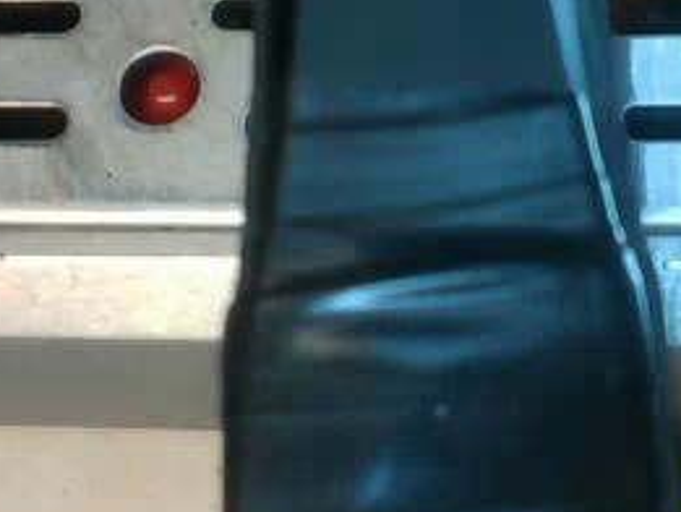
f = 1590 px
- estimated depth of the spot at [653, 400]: 88 millimeters.
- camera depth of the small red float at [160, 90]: 214 millimeters.
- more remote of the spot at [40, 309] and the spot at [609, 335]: The spot at [40, 309].
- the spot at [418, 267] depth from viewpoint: 90 millimeters.
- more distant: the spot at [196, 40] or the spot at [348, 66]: The spot at [196, 40].
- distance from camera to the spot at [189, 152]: 210 millimeters.
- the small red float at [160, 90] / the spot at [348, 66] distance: 123 millimeters.
